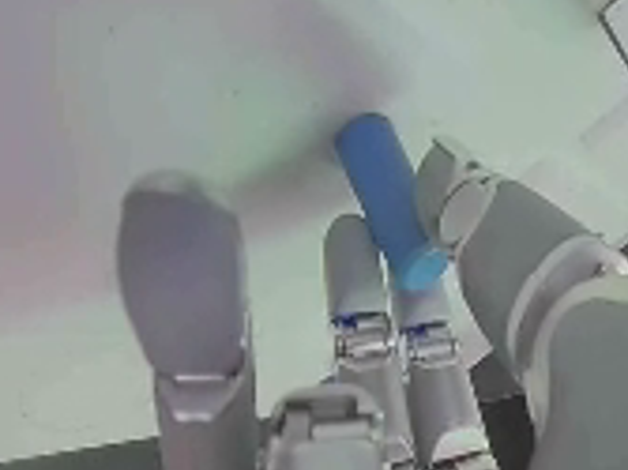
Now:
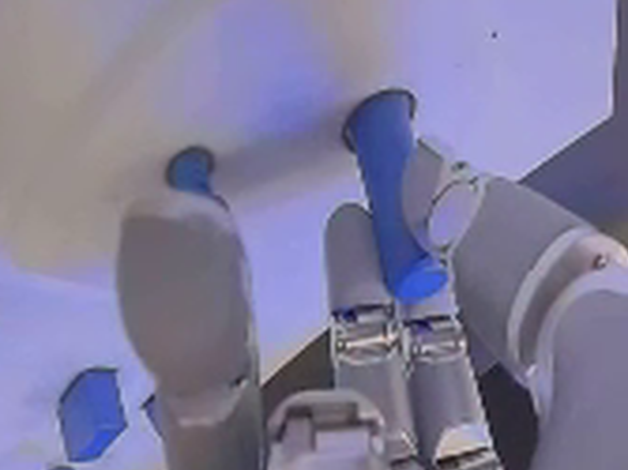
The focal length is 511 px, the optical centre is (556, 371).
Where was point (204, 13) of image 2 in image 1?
out of view
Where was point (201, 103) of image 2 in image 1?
out of view
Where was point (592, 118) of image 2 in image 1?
out of view
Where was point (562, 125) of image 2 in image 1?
out of view
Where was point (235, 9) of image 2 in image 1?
out of view
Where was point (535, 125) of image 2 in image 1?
out of view
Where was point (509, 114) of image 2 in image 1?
out of view
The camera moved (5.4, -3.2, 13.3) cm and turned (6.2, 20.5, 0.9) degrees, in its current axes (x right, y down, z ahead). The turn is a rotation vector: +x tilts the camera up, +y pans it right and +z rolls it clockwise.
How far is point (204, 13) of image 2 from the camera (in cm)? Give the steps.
Match in image 1: out of view, so can't triangulate
Estimated depth ≈ 7.2 cm
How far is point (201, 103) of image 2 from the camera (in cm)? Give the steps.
Match in image 1: out of view, so can't triangulate
Estimated depth ≈ 8.7 cm
